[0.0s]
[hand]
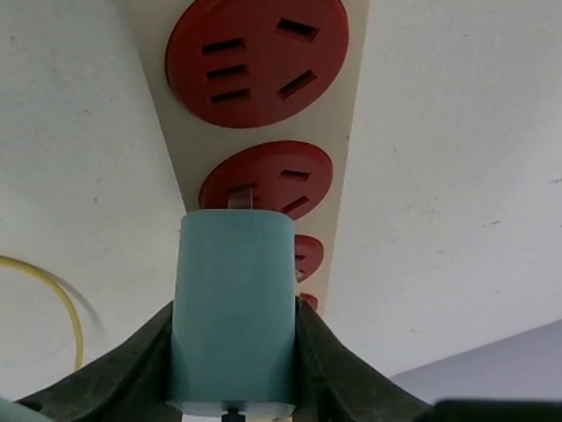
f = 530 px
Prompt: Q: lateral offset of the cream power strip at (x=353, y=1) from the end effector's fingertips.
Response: 0.8 inches to the right

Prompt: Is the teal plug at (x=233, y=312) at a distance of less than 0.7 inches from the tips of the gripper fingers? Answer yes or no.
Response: No

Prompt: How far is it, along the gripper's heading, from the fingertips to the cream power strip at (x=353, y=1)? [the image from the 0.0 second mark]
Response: 0.2 inches

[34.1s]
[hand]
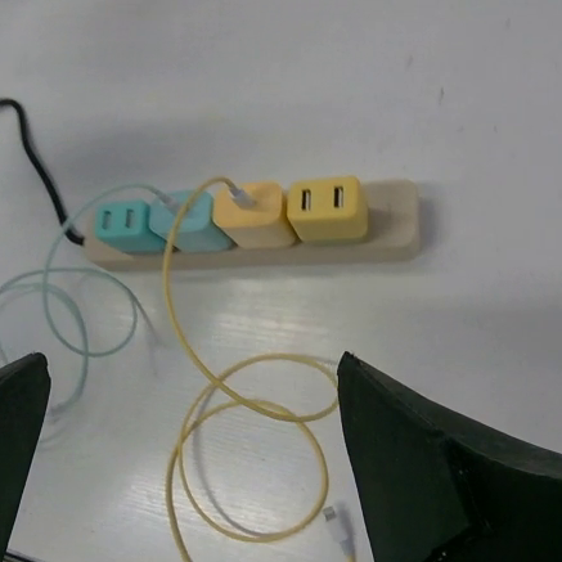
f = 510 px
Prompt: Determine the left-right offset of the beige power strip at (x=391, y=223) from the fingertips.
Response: 4.6 inches to the right

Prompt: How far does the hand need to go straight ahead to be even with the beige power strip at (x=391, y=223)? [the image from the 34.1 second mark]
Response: 6.1 inches

